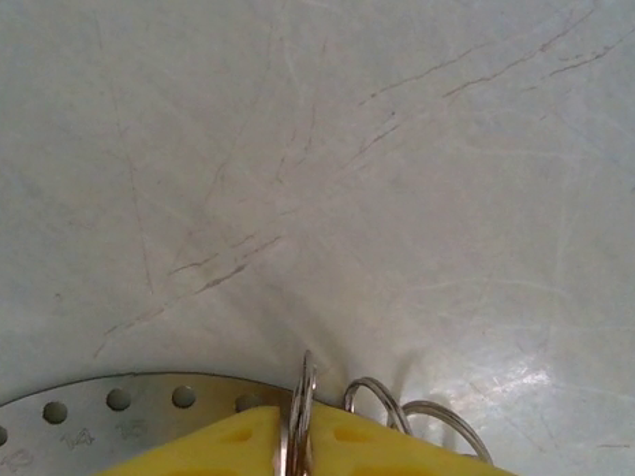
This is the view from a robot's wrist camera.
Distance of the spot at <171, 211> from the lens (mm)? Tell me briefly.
Around 91 millimetres.
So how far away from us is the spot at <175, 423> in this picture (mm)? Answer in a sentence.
The spot at <175, 423> sits about 98 millimetres away.
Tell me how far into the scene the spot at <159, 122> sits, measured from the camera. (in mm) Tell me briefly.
87 millimetres, roughly.
